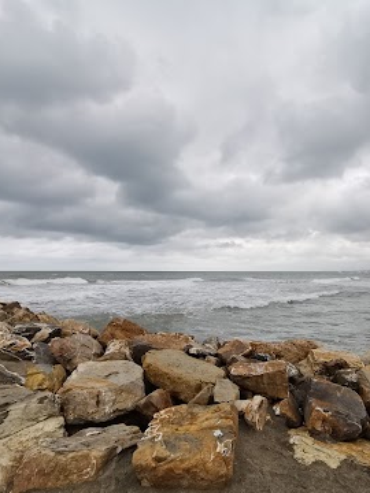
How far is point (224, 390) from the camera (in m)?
3.871
